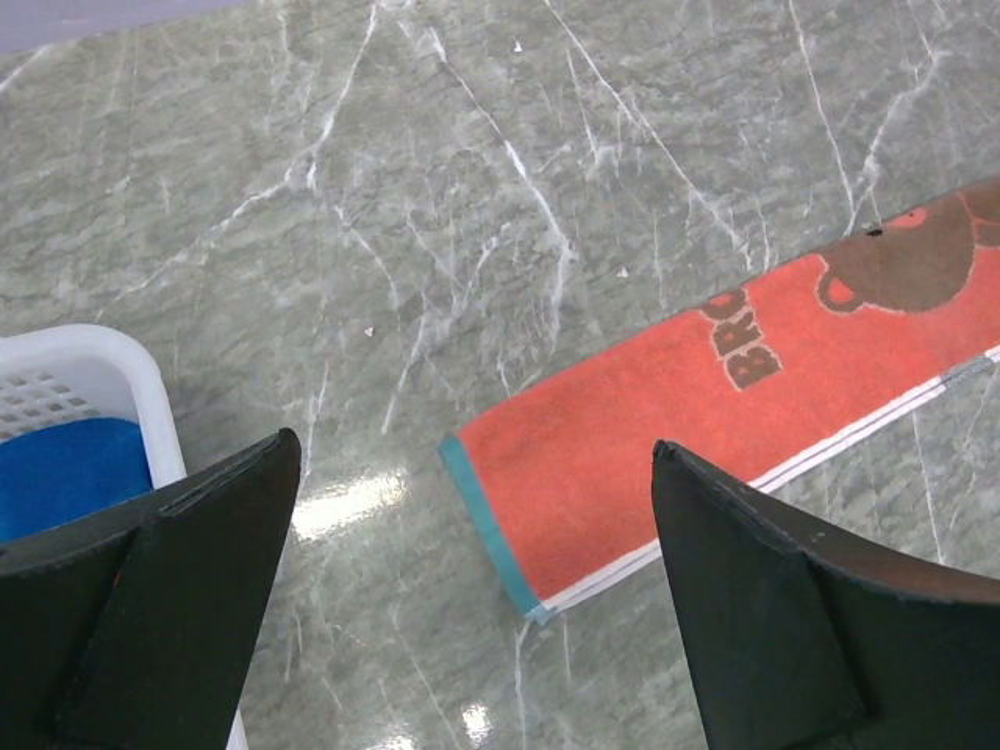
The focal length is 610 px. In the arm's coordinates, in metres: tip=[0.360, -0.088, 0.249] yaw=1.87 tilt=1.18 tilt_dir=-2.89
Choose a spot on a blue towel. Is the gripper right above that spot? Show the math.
Blue towel: pixel (71, 475)
Spot straight below the gripper: (443, 519)
Error right in the image ≈ -0.183 m
Error up in the image ≈ 0.011 m
Image right, in the arm's axes = (cos(yaw), sin(yaw)) = (cos(1.87), sin(1.87)) = (-0.295, 0.956)
Image up, in the arm's axes = (-sin(yaw), cos(yaw)) = (-0.956, -0.295)
Move = error right · image right + error up · image up = -0.183 · (-0.295, 0.956) + 0.011 · (-0.956, -0.295) = (0.043, -0.178) m
Goal = tip + move = (0.360, -0.088) + (0.043, -0.178) = (0.403, -0.266) m
Length of the move = √(0.043² + (-0.178)²) = 0.183 m
Lined up (within 0.02 m)? 0.183 ≥ 0.02, so no
